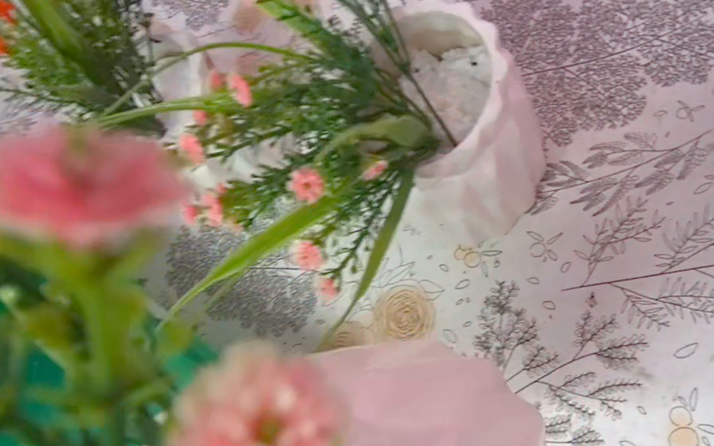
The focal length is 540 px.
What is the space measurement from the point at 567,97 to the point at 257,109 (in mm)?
179

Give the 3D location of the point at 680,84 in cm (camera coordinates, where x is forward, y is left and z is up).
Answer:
(27.0, -17.0, 6.8)

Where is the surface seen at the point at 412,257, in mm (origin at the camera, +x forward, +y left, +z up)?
(318, -34, -20)

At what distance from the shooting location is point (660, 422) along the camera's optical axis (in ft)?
0.740

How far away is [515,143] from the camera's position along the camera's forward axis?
246 mm

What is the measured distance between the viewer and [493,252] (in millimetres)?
295

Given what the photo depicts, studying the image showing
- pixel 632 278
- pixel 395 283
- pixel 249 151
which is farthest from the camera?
pixel 395 283

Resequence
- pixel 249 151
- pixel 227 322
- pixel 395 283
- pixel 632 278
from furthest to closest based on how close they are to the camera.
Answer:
pixel 227 322 > pixel 395 283 > pixel 632 278 > pixel 249 151

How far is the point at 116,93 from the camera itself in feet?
0.991

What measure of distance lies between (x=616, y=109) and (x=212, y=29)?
12.23 inches

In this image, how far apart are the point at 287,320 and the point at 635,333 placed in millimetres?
208

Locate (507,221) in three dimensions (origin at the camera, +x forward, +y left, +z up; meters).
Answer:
(0.283, -0.081, 0.001)

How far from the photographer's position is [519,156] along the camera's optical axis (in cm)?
25.3

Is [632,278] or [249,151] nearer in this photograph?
[249,151]

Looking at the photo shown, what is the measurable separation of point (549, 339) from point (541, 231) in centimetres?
5.6

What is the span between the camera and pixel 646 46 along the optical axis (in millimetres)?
286

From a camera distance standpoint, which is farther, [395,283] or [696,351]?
[395,283]

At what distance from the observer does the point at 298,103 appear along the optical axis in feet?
0.729

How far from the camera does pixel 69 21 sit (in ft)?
0.918

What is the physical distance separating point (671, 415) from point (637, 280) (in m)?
0.064

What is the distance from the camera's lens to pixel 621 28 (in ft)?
0.973

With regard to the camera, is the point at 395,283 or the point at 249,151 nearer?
the point at 249,151

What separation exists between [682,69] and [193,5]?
366 mm
